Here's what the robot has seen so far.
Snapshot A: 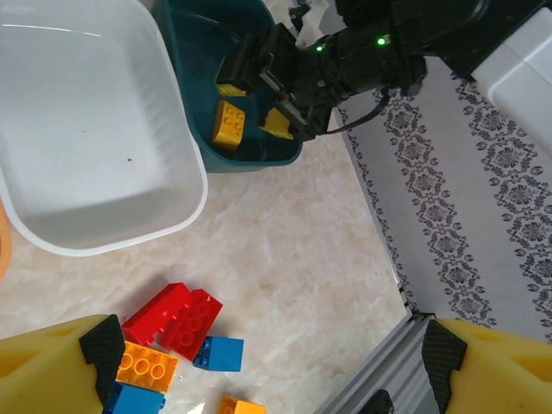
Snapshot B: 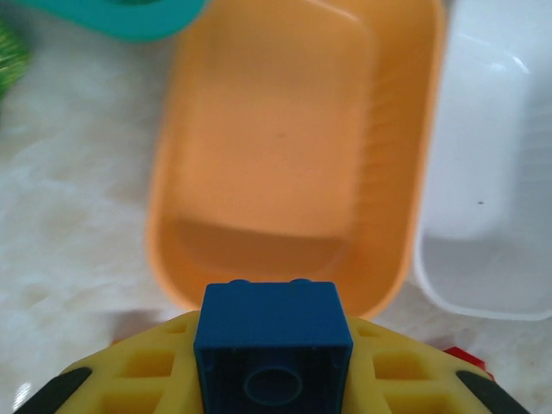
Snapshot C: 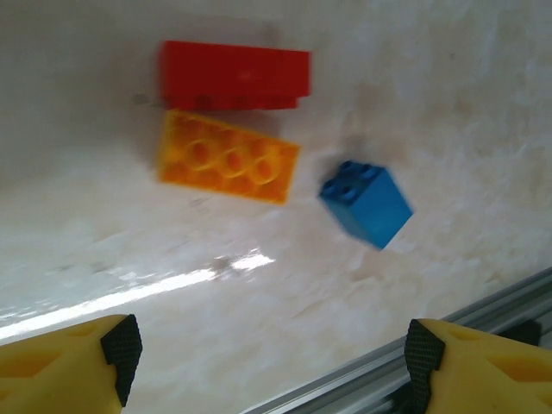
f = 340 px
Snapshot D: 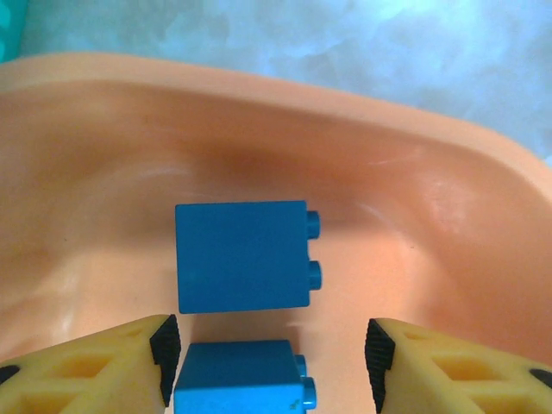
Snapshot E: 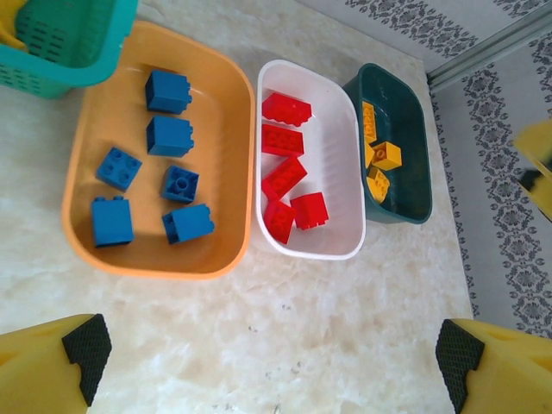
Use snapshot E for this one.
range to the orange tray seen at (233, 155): 39.0cm
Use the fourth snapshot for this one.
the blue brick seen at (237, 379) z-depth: 10.2cm
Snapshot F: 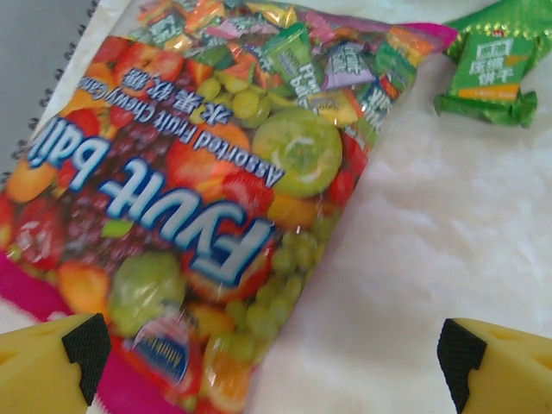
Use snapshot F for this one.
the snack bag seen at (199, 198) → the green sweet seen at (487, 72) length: 16.0cm
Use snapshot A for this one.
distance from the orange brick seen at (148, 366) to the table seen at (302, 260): 24.4cm
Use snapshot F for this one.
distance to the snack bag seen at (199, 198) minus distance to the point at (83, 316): 7.0cm
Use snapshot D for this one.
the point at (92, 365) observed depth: 7.2cm
